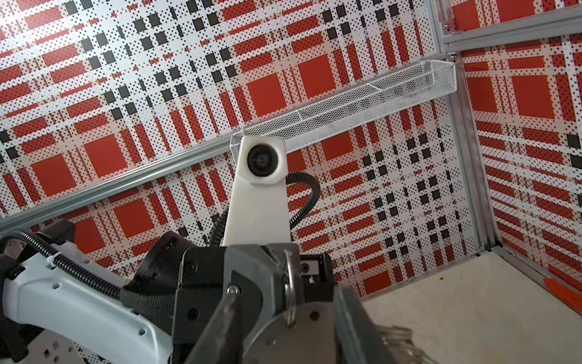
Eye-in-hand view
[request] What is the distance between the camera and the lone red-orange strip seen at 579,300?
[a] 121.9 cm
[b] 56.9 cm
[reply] b
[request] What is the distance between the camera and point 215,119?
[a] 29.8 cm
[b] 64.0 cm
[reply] b
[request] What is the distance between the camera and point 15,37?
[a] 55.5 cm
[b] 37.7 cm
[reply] a
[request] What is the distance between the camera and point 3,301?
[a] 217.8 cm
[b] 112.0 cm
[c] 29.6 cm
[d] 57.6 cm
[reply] c
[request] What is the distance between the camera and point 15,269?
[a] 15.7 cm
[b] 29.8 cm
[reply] b
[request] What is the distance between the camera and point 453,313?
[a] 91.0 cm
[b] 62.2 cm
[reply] b
